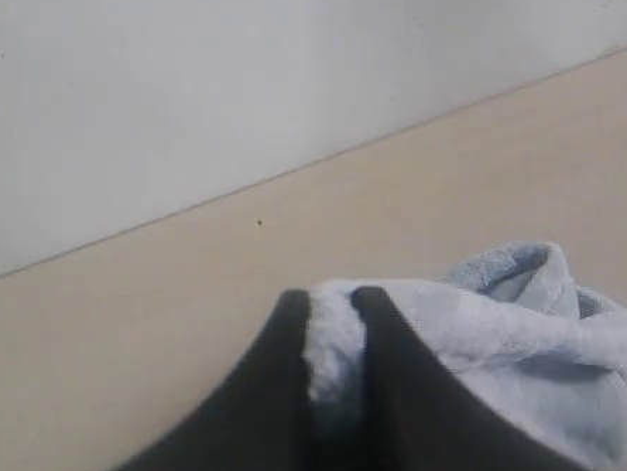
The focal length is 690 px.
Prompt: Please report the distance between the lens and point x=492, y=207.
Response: 0.621 m

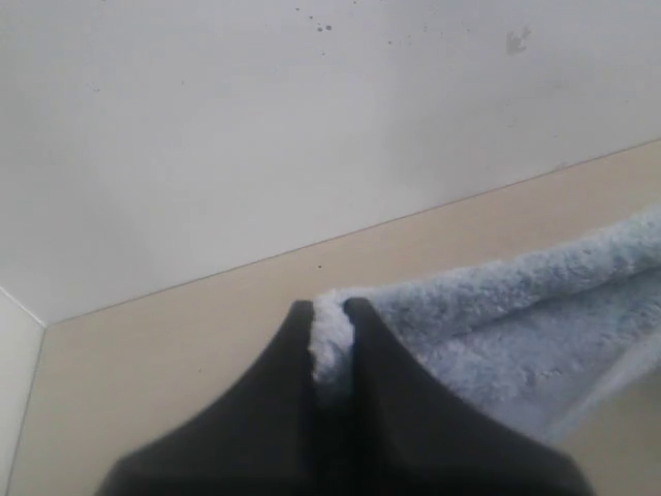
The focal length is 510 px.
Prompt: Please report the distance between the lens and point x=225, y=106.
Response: 0.588 m

